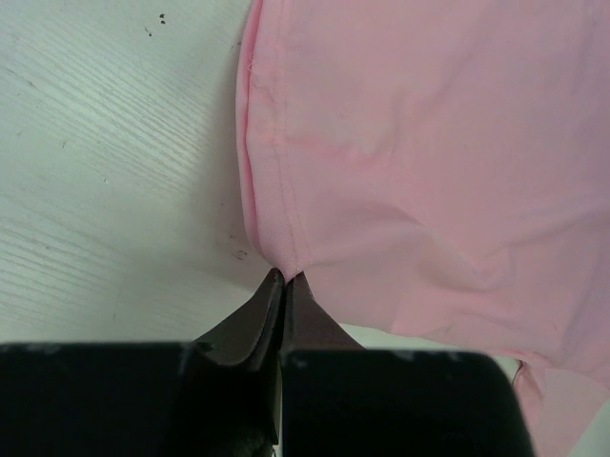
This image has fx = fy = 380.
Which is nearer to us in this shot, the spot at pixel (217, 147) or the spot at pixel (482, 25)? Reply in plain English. The spot at pixel (217, 147) is the nearer one.
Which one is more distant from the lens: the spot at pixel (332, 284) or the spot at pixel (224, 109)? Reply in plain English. Looks like the spot at pixel (332, 284).
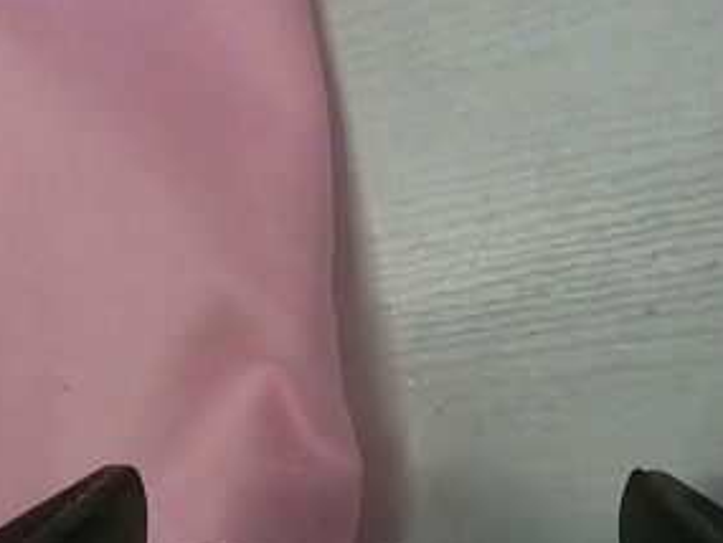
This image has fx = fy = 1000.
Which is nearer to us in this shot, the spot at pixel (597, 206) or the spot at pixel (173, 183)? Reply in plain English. The spot at pixel (597, 206) is the nearer one.
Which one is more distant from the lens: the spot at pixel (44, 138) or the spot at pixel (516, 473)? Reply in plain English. Looks like the spot at pixel (44, 138).
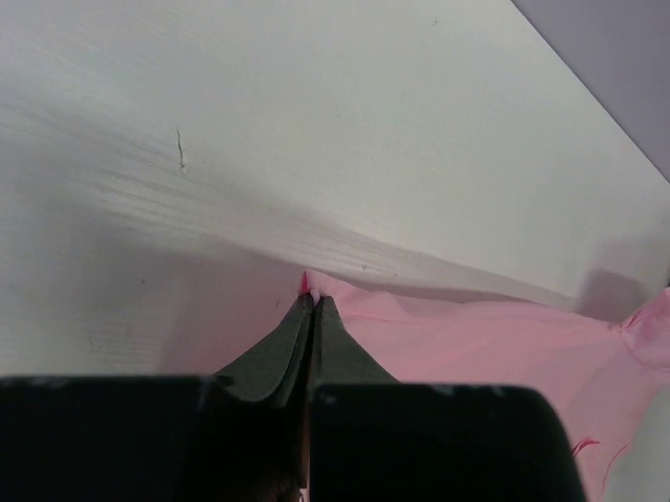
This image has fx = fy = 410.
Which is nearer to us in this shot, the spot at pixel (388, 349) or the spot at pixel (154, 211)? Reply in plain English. The spot at pixel (154, 211) is the nearer one.
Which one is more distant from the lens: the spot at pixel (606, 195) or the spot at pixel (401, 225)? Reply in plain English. Looks like the spot at pixel (606, 195).
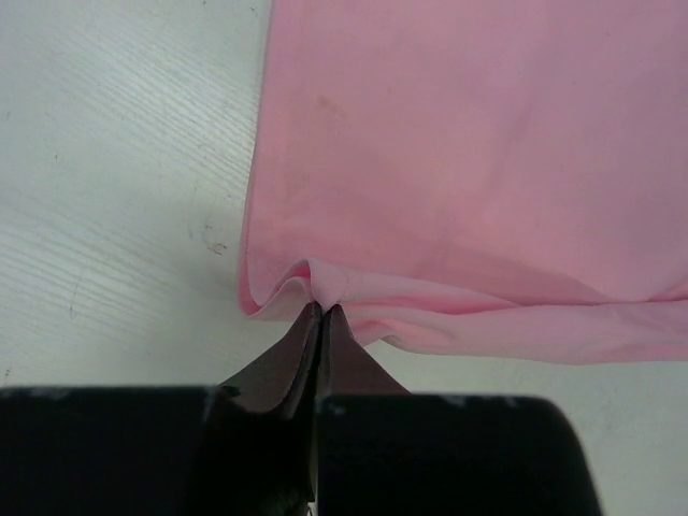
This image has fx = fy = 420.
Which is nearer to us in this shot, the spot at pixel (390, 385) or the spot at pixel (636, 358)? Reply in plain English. The spot at pixel (390, 385) is the nearer one.
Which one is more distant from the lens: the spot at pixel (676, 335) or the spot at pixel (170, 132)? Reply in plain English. Looks like the spot at pixel (676, 335).
